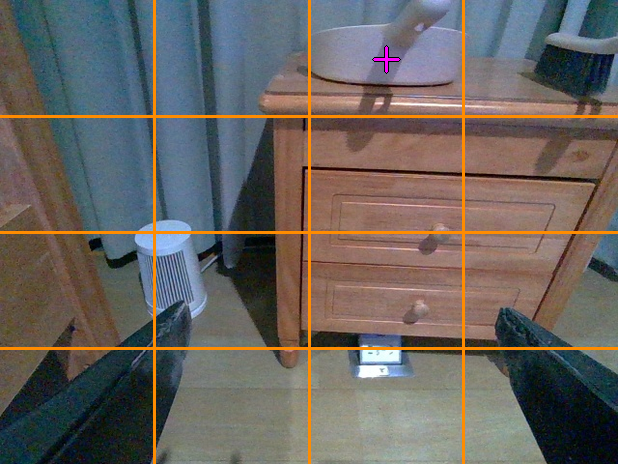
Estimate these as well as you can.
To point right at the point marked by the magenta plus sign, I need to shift 8.2 centimetres to the right and 2.6 centimetres up.
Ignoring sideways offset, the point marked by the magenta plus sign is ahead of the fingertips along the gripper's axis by 40.5 centimetres.
